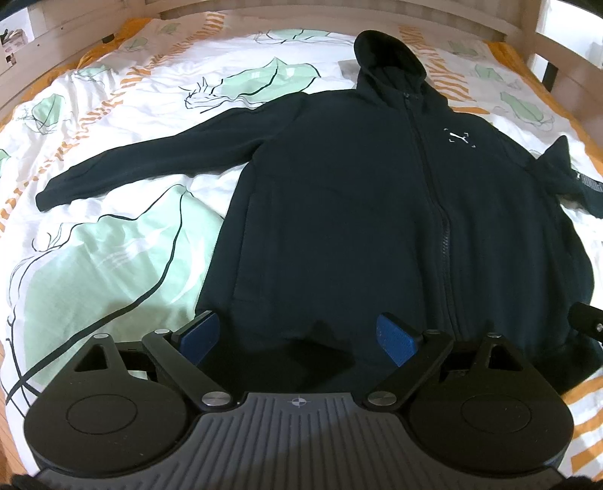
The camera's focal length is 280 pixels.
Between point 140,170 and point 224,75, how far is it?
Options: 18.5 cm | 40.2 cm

40.2 cm

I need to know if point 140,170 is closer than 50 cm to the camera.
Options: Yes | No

Yes

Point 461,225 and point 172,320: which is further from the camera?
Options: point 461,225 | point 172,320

point 461,225

